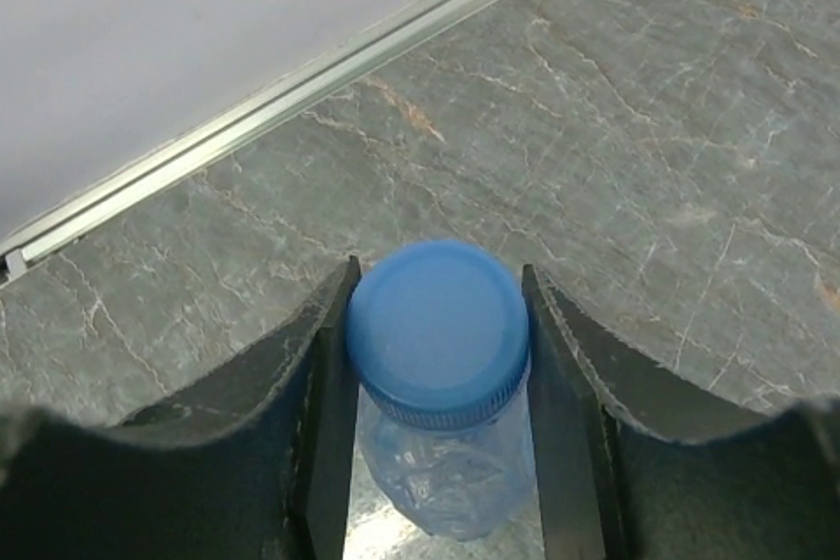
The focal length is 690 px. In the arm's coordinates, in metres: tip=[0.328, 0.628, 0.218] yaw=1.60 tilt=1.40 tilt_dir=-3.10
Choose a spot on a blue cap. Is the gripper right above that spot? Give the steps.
Blue cap: at (436, 324)
Spot straight below the gripper: (490, 447)
Gap right in the image: about 0.001 m
Gap up in the image: about -0.020 m (measured in the arm's xy plane; from this camera angle, the point appears above the landing spot)
Image right, in the arm's axes = (cos(yaw), sin(yaw)) = (cos(1.60), sin(1.60)) = (-0.029, 1.000)
Image up, in the arm's axes = (-sin(yaw), cos(yaw)) = (-1.000, -0.029)
Move = gap right * image right + gap up * image up = 0.001 * (-0.029, 1.000) + (-0.020) * (-1.000, -0.029) = (0.020, 0.002) m
Target = tip + move = (0.328, 0.628) + (0.020, 0.002) = (0.348, 0.630) m
Length of the move = sqrt(0.020^2 + 0.002^2) = 0.02010 m
Lined up (within 0.02 m)? 0.02010 >= 0.02, so no
